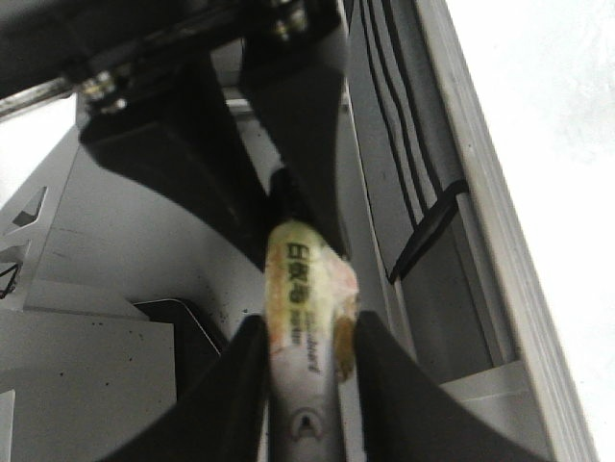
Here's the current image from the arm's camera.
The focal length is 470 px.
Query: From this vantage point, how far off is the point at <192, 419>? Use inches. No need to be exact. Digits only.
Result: 3
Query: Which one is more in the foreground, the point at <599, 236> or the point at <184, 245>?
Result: point at <599, 236>
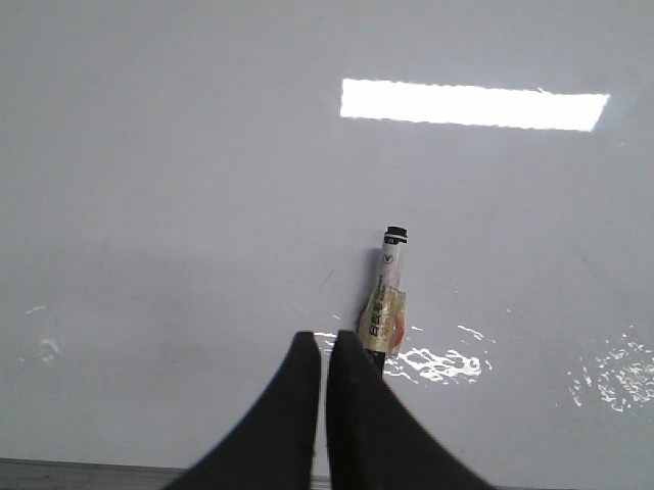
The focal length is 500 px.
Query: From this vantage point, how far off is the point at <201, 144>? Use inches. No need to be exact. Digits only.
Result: 14
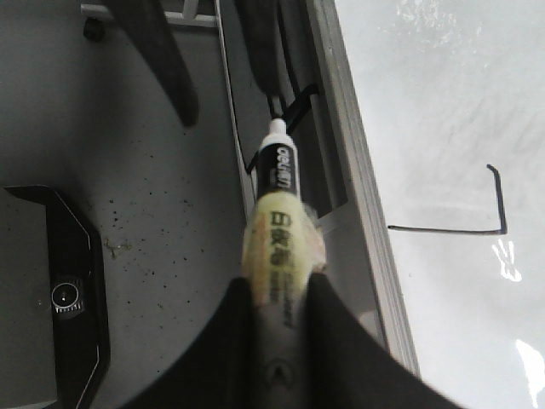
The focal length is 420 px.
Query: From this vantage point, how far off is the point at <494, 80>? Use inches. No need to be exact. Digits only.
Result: 11
